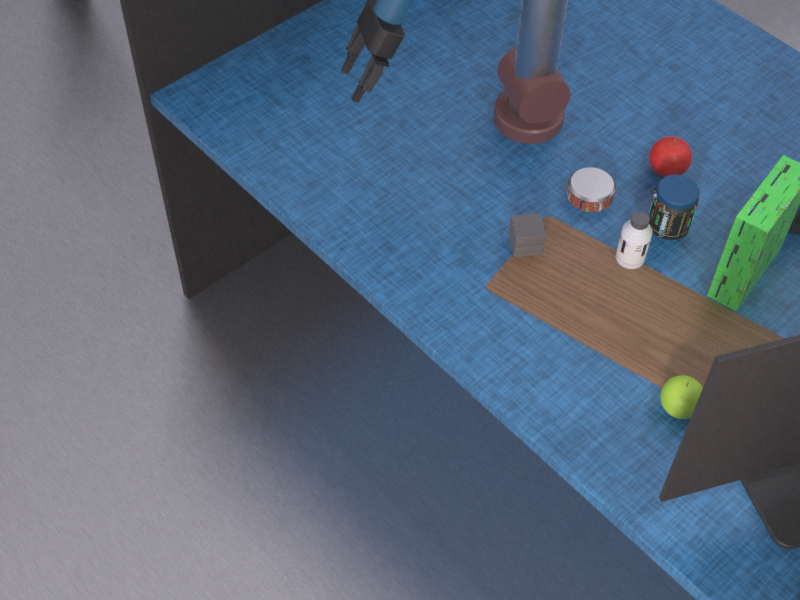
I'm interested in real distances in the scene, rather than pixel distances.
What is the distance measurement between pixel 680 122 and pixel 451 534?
948 mm

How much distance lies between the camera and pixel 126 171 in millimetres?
3028

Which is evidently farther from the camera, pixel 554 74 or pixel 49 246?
pixel 49 246

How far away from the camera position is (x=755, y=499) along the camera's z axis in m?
1.746

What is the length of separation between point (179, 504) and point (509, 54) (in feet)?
3.749

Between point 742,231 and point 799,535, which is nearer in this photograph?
point 799,535

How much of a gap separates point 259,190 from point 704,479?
954 mm

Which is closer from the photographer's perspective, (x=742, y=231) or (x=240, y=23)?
(x=742, y=231)

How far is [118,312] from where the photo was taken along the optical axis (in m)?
2.754

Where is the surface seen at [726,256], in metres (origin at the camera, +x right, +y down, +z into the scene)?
(0.529, -0.071, 1.898)

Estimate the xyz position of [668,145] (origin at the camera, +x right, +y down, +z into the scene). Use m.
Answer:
(0.484, -0.278, 2.108)

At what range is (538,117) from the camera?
216.0 cm

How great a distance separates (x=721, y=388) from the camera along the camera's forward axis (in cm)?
141.4

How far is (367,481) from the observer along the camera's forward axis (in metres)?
2.493

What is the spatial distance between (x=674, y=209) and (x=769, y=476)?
0.489 m

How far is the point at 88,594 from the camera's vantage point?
2331mm

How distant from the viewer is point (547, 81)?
2.096 metres
